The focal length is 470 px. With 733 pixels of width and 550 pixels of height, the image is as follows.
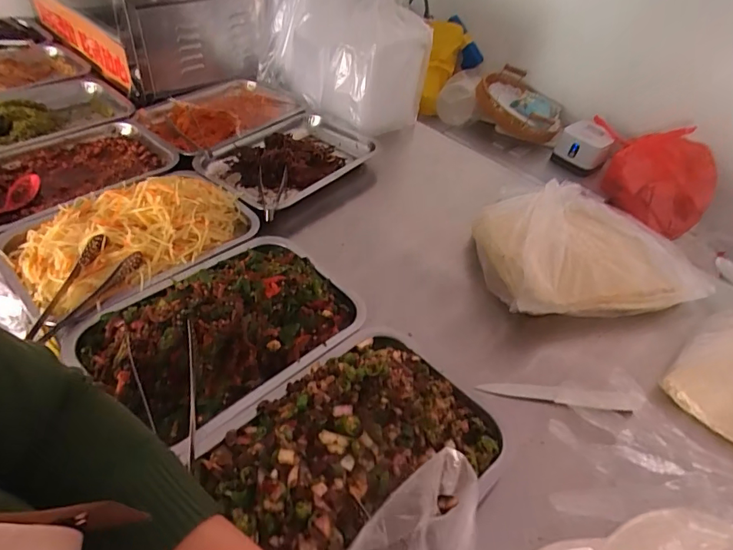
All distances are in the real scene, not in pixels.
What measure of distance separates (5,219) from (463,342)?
2.044 ft

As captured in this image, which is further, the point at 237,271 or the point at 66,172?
the point at 66,172

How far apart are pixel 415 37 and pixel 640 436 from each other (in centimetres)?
67.0

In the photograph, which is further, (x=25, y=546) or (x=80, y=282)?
(x=80, y=282)

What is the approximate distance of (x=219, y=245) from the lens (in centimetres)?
62.3

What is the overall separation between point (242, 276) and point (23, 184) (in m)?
0.391

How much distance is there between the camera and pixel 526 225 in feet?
2.275

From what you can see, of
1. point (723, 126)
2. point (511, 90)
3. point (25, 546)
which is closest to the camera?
point (25, 546)

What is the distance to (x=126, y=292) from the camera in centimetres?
54.5

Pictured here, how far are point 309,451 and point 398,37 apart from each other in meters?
0.661

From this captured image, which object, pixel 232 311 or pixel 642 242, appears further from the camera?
pixel 642 242

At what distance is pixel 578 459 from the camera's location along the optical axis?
503 mm

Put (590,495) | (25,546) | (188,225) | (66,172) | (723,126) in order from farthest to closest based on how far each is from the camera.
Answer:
(723,126)
(66,172)
(188,225)
(590,495)
(25,546)

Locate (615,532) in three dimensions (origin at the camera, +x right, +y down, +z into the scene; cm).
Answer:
(23.4, 24.3, 45.6)

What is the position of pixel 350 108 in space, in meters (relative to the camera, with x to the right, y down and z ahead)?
(-0.032, -0.304, 0.859)

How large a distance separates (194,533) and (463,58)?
1501 millimetres

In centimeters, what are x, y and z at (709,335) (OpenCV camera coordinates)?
(44.3, 7.9, 63.2)

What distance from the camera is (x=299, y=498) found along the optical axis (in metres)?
0.380

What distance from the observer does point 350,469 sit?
41.4 cm

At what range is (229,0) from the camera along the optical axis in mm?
782

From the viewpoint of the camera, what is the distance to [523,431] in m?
0.519

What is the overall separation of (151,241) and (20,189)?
0.834 ft

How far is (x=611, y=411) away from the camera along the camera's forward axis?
551mm
